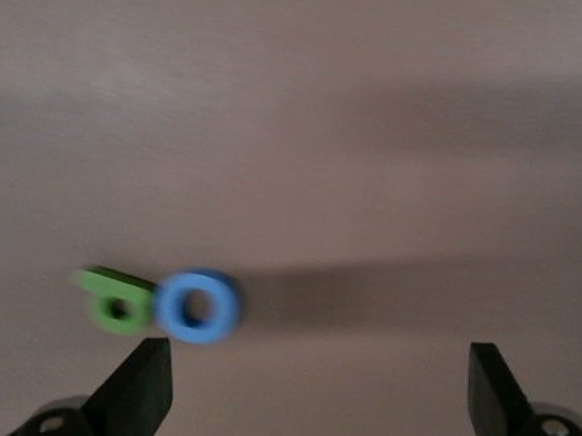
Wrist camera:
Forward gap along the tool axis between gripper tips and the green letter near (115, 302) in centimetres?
Roughly 6.1 cm
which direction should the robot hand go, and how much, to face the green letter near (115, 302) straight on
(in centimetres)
Left: 9.6 cm, then up: 0.0 cm
